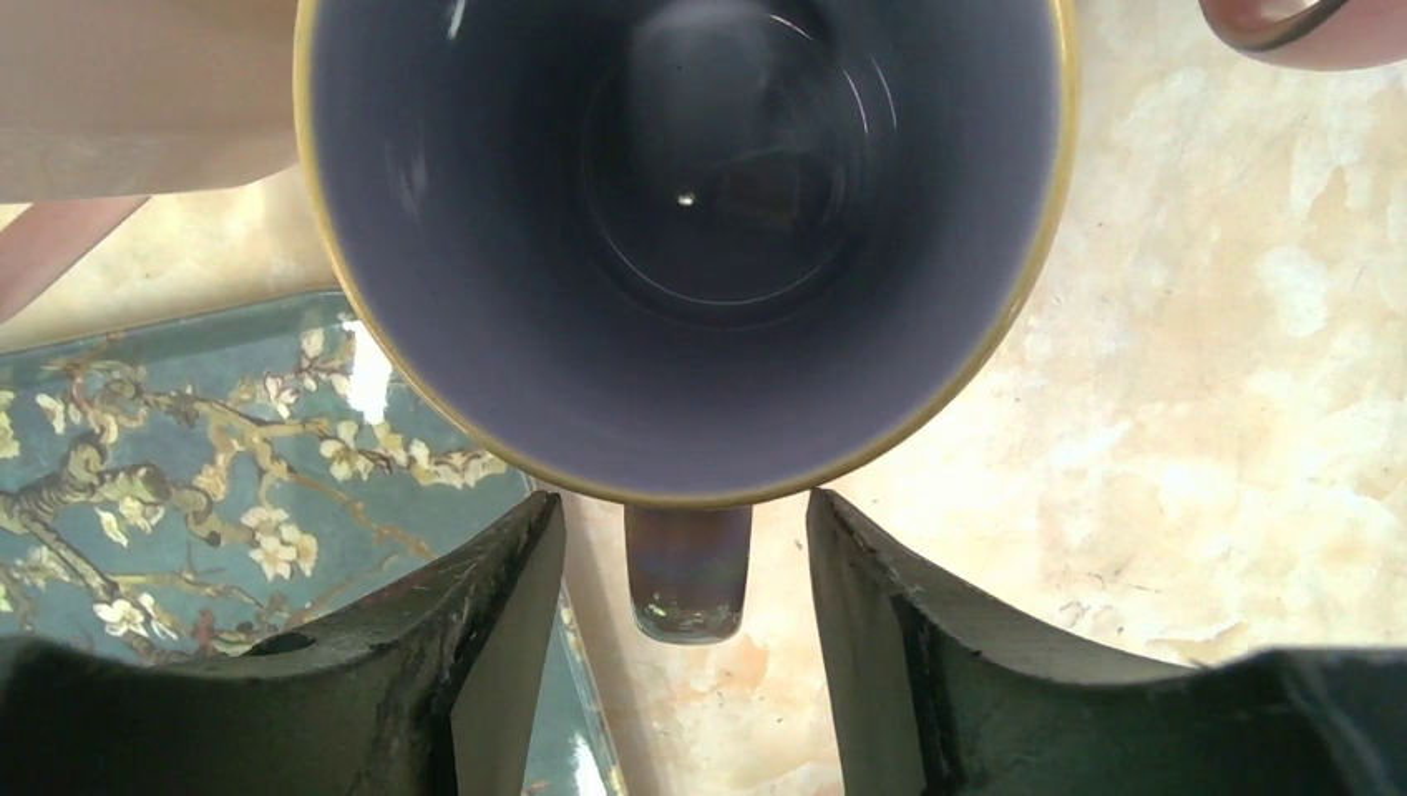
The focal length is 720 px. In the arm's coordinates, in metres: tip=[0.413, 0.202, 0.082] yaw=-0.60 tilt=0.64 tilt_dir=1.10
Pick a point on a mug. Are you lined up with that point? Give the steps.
Mug: pixel (691, 208)
Going straight down, the gripper lands at: (684, 501)
Error right in the picture ≈ -0.004 m
Error up in the picture ≈ 0.060 m
Picture right, in the arm's axes = (cos(yaw), sin(yaw)) = (cos(-0.60), sin(-0.60)) = (0.825, -0.565)
Picture up, in the arm's axes = (-sin(yaw), cos(yaw)) = (0.565, 0.825)
Move = error right × picture right + error up × picture up = -0.004 × (0.825, -0.565) + 0.060 × (0.565, 0.825) = (0.031, 0.052) m
New position = tip + move = (0.413, 0.202) + (0.031, 0.052) = (0.444, 0.254) m
Length of the move = √(0.031² + 0.052²) = 0.061 m
Lined up (within 0.02 m)? 0.061 ≥ 0.02, so no
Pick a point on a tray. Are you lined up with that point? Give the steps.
Tray: pixel (276, 481)
Going straight down, the gripper lands at: (684, 501)
Error right in the picture ≈ -0.133 m
Error up in the picture ≈ -0.021 m (measured in the arm's xy plane; from this camera angle, the point appears above the landing spot)
Picture right, in the arm's axes = (cos(yaw), sin(yaw)) = (cos(-0.60), sin(-0.60)) = (0.825, -0.565)
Picture up, in the arm's axes = (-sin(yaw), cos(yaw)) = (0.565, 0.825)
Move = error right × picture right + error up × picture up = -0.133 × (0.825, -0.565) + (-0.021) × (0.565, 0.825) = (-0.122, 0.058) m
New position = tip + move = (0.413, 0.202) + (-0.122, 0.058) = (0.291, 0.260) m
Length of the move = √((-0.122)² + 0.058²) = 0.135 m
Lined up (within 0.02 m)? 0.135 ≥ 0.02, so no
